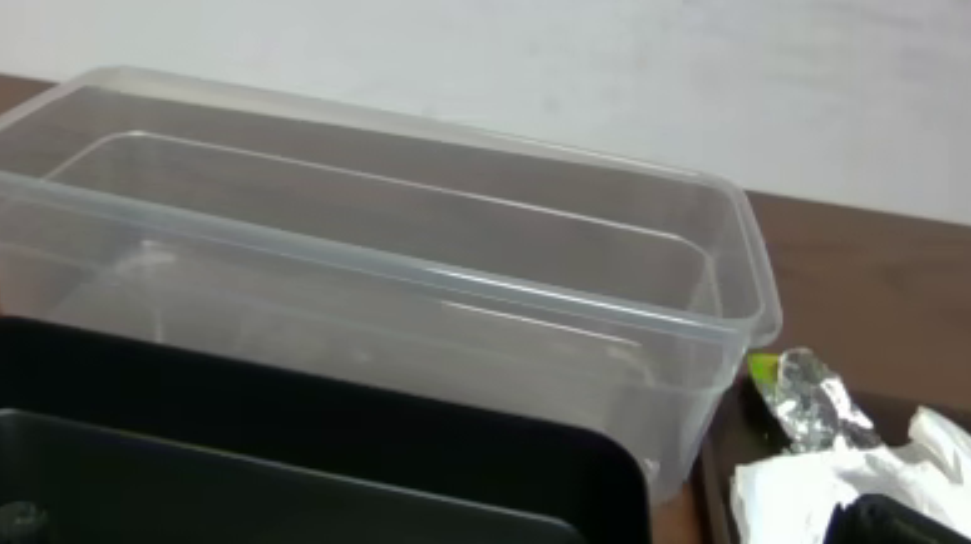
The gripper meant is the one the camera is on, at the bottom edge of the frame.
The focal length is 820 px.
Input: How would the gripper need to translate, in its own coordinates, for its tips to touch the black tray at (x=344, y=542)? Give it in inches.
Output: left: 1.4, then down: 5.9, then forward: 5.8
